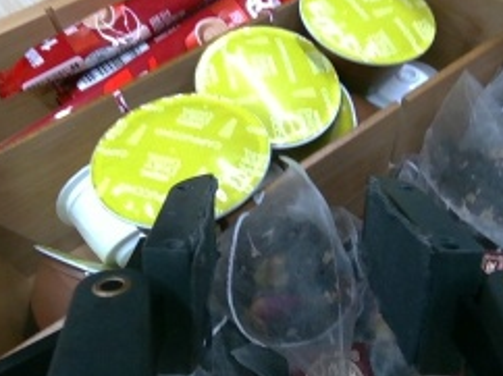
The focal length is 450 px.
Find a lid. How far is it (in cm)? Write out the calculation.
Position in the image: (188, 136)
Edge pixels: (93, 172), (269, 143)
Size in pixels = √((269 − 93)² + (172 − 143)²) = 178 px
Physical size ≈ 5.2 cm
Distance from the camera = focal length × physical size / size in pixels = 450 × 5.2 / 178 = 13.1 cm
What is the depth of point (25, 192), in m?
0.164
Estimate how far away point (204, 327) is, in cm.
8.1
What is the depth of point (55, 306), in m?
0.135
